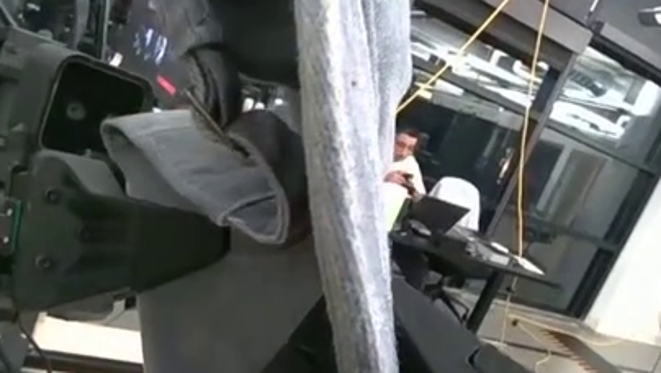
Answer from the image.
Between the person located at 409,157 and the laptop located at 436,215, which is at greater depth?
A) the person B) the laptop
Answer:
A)
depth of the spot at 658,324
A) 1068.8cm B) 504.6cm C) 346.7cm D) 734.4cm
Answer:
B)
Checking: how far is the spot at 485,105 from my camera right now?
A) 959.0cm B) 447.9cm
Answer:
B)
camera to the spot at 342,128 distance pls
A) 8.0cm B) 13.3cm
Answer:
A)
